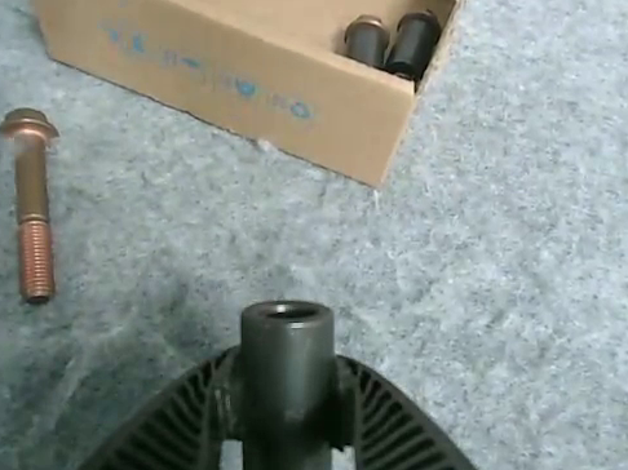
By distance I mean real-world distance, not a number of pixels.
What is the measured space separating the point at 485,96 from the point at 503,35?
52 millimetres

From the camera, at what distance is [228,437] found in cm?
11.3

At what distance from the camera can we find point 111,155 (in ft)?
0.74

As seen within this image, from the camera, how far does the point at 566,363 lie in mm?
202

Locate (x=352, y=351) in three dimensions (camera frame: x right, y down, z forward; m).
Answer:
(0.013, 0.039, 0.192)

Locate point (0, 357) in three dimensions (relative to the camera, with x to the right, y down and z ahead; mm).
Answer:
(-94, 37, 176)

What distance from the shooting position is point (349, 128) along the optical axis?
215mm

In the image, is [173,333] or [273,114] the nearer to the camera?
[173,333]

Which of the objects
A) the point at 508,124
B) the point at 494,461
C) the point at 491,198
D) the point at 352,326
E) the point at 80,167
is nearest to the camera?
the point at 494,461

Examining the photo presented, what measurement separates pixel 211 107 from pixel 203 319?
8.9cm

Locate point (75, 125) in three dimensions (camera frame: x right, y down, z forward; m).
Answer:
(-0.093, -0.043, 0.232)

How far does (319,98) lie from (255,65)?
26mm

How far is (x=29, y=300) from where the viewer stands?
18.5 cm

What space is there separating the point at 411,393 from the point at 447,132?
4.91 inches

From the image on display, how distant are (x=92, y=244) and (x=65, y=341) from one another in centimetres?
3.6

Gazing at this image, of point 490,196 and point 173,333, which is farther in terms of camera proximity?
point 490,196

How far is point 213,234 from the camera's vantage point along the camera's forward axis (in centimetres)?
21.2

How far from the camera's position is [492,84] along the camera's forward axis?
0.931 ft

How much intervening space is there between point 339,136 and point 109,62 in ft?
0.32

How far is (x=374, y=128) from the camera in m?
0.21

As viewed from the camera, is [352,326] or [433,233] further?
[433,233]

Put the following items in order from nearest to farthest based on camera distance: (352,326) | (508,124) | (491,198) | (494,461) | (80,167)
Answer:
(494,461)
(352,326)
(80,167)
(491,198)
(508,124)

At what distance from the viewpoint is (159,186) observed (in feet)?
0.72
